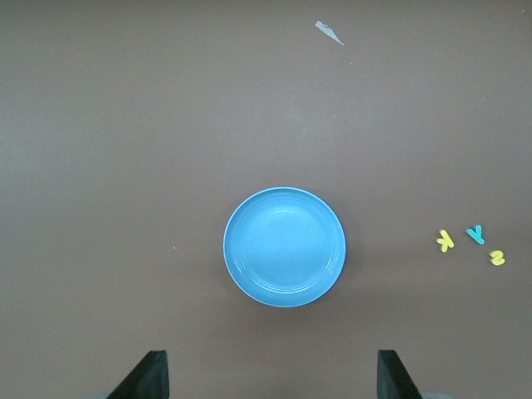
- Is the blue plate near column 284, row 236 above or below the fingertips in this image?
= above
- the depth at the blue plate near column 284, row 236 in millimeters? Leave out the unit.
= 590
